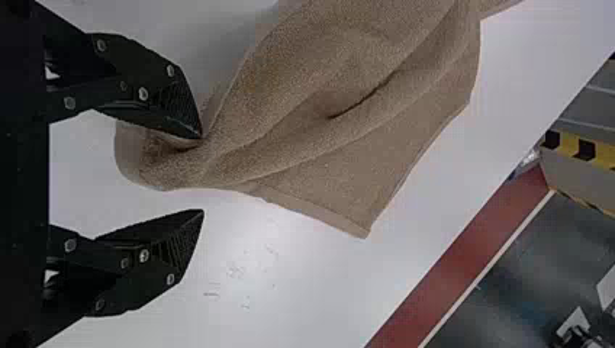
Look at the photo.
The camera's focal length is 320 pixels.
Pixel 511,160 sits 483 millimetres from the camera.
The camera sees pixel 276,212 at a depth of 313 millimetres.
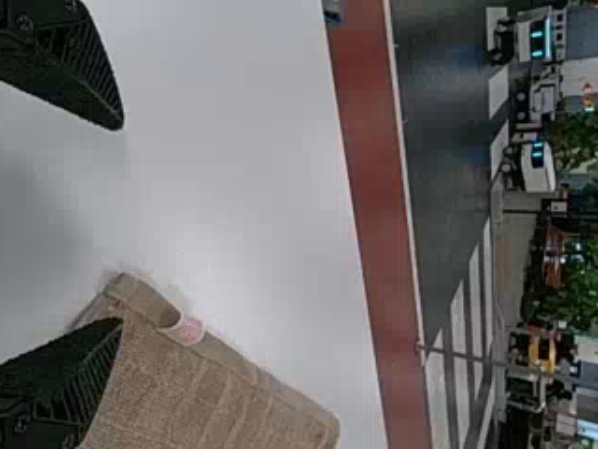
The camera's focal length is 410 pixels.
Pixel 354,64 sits 2245 millimetres from the camera.
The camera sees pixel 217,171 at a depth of 279 millimetres.
